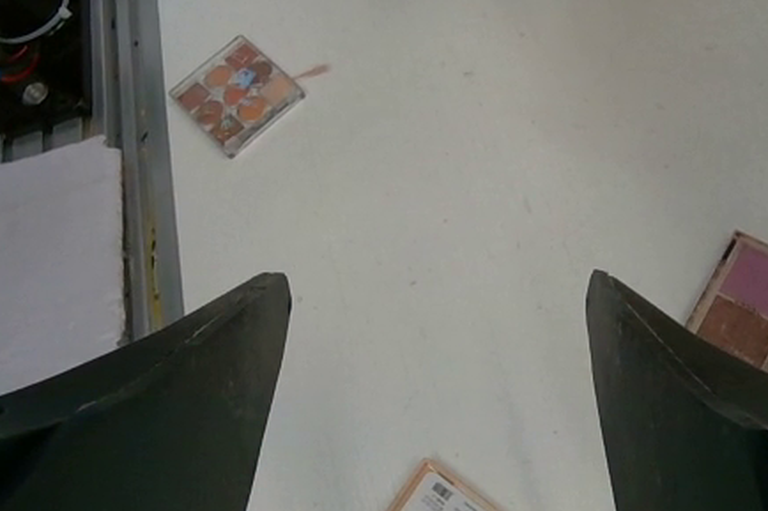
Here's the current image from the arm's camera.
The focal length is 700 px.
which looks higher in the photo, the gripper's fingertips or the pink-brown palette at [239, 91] the pink-brown palette at [239, 91]
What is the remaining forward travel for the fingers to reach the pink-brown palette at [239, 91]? 27.5 centimetres
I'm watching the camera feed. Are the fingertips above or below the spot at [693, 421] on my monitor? above
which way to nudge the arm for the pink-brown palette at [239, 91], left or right left
